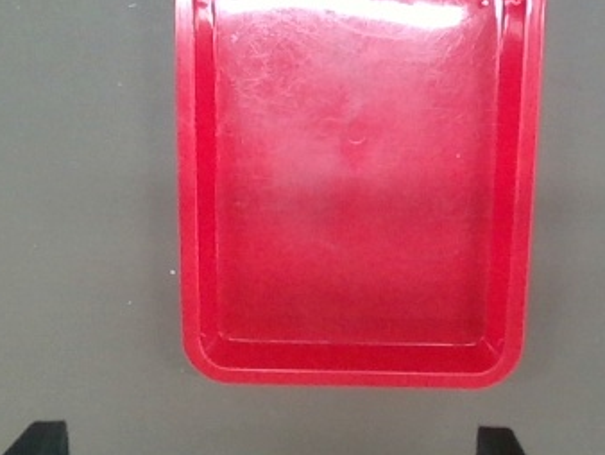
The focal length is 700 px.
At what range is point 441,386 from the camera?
21.33 inches

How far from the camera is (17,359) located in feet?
1.952

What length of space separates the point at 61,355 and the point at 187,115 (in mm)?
237

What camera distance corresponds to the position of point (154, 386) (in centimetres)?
59.3

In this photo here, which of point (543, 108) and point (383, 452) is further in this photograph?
point (383, 452)

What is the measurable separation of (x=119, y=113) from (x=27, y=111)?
73mm

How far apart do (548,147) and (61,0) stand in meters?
0.392

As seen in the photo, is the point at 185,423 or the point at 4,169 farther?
the point at 185,423

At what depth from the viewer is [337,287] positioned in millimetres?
562

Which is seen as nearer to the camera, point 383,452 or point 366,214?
point 366,214

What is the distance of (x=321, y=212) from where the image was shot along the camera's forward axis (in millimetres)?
549

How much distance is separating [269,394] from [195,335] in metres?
0.090

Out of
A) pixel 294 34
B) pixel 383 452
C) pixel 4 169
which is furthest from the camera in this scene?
pixel 383 452

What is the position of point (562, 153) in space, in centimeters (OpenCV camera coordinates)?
(20.3, -5.8, 53.0)

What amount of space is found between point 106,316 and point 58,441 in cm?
44.7

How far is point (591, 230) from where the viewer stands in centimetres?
54.2

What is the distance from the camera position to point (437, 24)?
1.678 ft

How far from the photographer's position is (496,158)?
53.0 cm

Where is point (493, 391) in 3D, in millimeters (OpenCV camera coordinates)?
(158, 135, 577)

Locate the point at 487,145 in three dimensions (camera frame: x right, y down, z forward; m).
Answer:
(0.144, -0.063, 0.530)

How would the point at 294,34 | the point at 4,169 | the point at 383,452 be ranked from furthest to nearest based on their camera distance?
the point at 383,452
the point at 4,169
the point at 294,34

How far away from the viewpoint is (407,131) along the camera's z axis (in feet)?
1.743

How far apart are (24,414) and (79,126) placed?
0.833ft
